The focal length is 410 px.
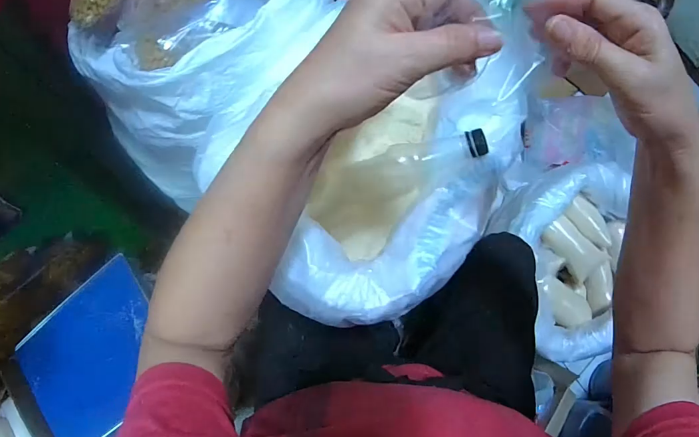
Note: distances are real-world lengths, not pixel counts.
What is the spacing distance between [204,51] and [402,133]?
0.258m

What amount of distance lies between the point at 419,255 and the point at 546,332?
37.2cm

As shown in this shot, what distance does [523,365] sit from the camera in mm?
495

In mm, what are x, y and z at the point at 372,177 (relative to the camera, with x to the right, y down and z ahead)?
(28, -50, 503)

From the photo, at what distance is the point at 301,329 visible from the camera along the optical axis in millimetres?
508

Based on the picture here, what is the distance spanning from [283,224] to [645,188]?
24.6cm

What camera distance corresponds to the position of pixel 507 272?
0.571m

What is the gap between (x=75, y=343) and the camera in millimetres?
580

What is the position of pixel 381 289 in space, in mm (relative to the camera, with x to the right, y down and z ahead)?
(29, 65, 373)

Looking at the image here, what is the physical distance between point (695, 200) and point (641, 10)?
0.129 m

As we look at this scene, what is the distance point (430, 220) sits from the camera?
42.5cm

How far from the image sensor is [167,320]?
0.866 feet

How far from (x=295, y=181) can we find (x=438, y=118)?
28.0 cm

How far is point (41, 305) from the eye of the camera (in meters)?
0.573

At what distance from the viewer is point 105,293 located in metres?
0.585

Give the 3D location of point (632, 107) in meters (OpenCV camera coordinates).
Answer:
(0.156, -0.061, 0.183)

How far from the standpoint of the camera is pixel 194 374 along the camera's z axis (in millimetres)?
250
